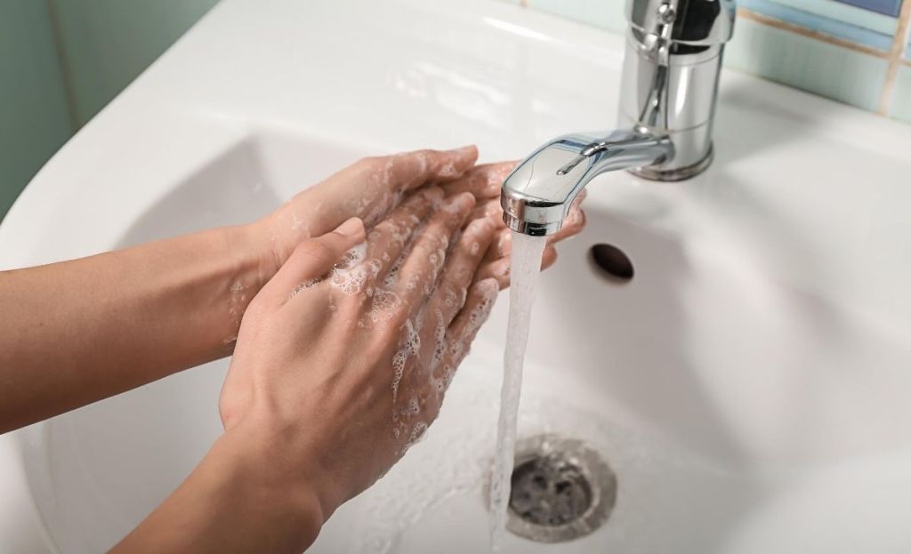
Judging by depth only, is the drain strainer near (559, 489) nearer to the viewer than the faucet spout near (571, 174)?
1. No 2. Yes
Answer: 1
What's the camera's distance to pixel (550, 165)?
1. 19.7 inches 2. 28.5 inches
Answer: 2
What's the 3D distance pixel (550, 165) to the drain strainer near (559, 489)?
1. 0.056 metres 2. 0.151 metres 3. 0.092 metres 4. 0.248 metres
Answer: 4
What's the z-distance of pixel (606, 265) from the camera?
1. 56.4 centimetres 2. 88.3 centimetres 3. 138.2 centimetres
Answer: 2
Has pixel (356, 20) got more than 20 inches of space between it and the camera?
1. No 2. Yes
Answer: 2
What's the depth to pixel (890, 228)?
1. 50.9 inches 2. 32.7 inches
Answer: 2
